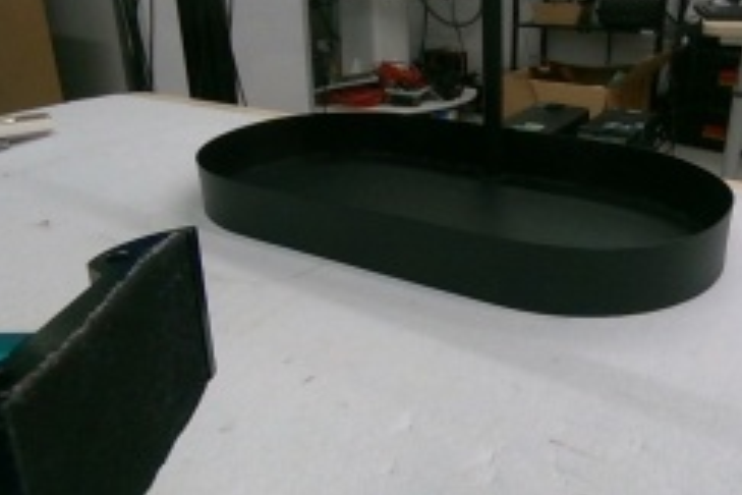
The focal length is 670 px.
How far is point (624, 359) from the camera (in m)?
0.235
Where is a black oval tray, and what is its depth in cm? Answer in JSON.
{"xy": [465, 267], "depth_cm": 27.3}
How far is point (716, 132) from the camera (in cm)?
264.9
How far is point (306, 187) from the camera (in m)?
0.408
